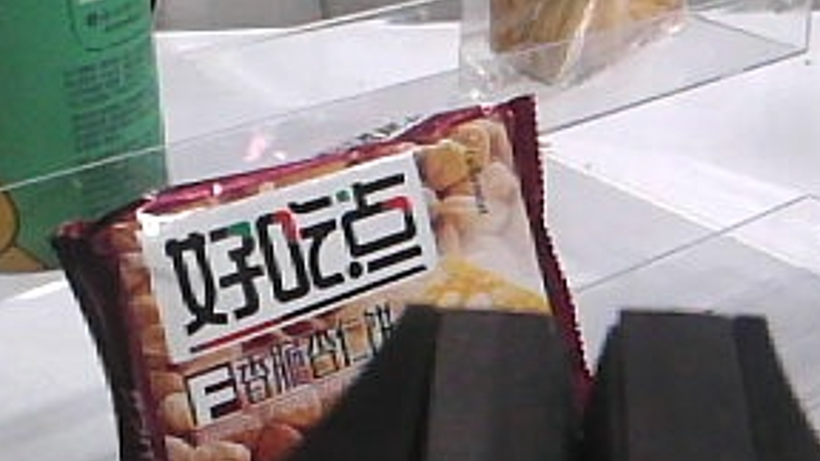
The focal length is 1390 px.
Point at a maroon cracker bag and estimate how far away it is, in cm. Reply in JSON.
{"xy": [237, 297], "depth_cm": 35.2}
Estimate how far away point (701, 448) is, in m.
0.093
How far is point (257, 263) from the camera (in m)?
0.357
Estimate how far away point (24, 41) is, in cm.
35.2
